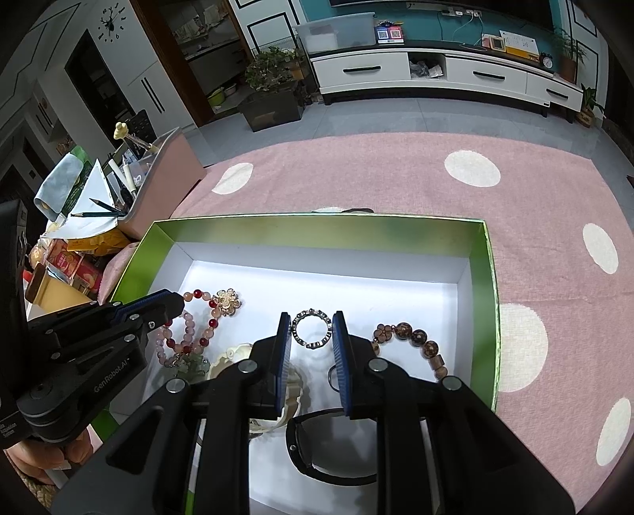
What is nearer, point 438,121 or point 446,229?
point 446,229

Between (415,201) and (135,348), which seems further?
(415,201)

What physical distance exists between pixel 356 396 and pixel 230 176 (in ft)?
1.14

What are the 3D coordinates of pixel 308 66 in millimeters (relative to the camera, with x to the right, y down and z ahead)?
(-39, -1338, 1328)

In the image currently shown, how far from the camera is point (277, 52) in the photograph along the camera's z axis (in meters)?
1.22

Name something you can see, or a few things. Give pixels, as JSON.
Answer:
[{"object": "small metal ring", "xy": [312, 328]}]

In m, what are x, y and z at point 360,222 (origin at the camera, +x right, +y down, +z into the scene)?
(0.027, -0.020, 0.137)

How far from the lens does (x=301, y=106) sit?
141.1 centimetres

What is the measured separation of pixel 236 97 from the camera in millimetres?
2440

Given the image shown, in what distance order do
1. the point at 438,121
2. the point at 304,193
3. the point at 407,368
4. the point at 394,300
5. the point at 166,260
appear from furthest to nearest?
the point at 438,121
the point at 304,193
the point at 166,260
the point at 394,300
the point at 407,368

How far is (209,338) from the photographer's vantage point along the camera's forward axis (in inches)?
7.75

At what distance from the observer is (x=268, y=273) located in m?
0.22

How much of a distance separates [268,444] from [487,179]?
0.33 m

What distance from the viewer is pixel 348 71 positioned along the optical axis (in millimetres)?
1172

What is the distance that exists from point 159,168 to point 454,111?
4.964ft

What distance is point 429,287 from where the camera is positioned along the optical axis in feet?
0.55

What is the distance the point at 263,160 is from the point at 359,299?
0.839ft

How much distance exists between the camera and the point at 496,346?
0.244ft
